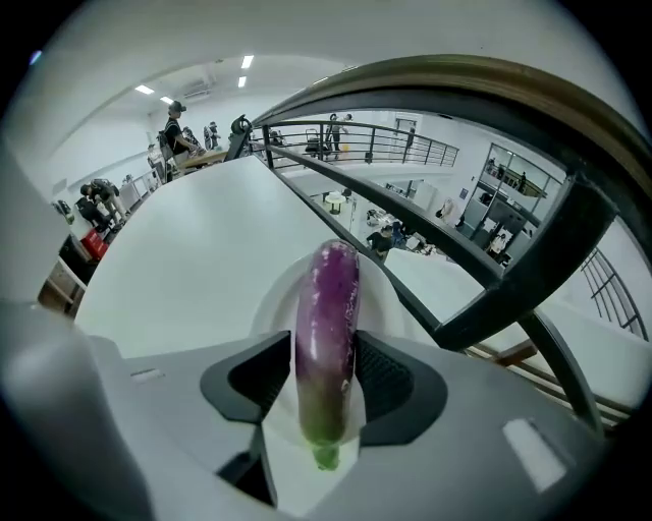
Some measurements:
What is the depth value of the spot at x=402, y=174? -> 4.03 m.
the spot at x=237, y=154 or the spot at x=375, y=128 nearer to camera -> The spot at x=237, y=154.
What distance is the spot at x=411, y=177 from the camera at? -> 4.33 m.
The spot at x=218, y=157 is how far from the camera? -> 1.38 m.
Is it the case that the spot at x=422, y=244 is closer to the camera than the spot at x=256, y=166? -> No.
